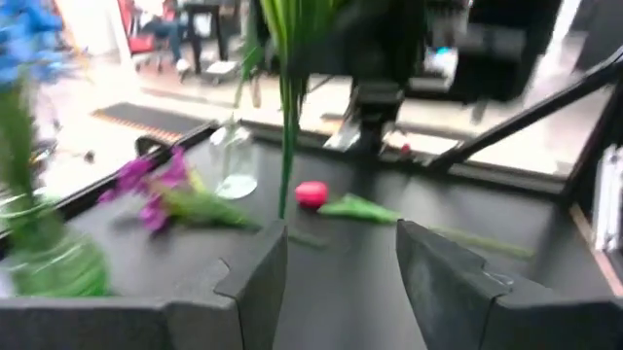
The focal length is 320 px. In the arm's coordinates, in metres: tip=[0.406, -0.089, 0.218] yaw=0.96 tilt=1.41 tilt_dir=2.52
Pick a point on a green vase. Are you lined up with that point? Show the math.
Green vase: at (54, 262)
Spot straight below the gripper: below the image
Error right in the image ≈ -0.242 m
Error up in the image ≈ 0.128 m
Image right, in the arm's axes = (cos(yaw), sin(yaw)) = (cos(0.96), sin(0.96)) = (0.574, 0.819)
Image up, in the arm's axes = (-sin(yaw), cos(yaw)) = (-0.819, 0.574)
Move = error right × image right + error up × image up = -0.242 × (0.574, 0.819) + 0.128 × (-0.819, 0.574) = (-0.244, -0.125) m
New position = tip + move = (0.406, -0.089) + (-0.244, -0.125) = (0.162, -0.214) m
Length of the move = √((-0.244)² + (-0.125)²) = 0.274 m
Lined up (within 0.02 m)? 0.274 ≥ 0.02, so no
